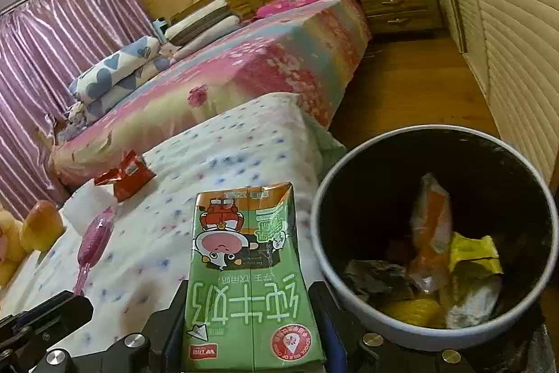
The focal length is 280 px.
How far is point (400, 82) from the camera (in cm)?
120.3
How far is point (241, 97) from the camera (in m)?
0.646
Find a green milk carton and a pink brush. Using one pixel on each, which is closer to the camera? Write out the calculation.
Green milk carton: at (248, 314), depth ≈ 9.0 cm
Pink brush: at (98, 234), depth ≈ 18.5 cm
Compare the depths: 9.0 < 18.5
Closer to the camera: green milk carton
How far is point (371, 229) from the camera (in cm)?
26.7
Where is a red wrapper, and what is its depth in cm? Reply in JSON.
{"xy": [133, 173], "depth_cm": 33.8}
